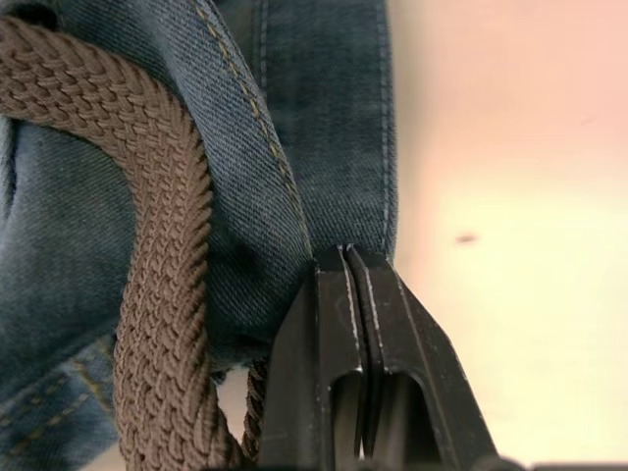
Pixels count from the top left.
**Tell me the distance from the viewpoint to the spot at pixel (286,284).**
About 8.5 cm.

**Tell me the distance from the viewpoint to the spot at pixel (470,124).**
About 10.6 cm.

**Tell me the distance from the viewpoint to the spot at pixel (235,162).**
About 8.5 cm.

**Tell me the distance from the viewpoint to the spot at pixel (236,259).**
About 8.7 cm.

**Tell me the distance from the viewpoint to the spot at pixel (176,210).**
About 8.5 cm.

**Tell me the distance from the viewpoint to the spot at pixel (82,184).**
About 10.0 cm.

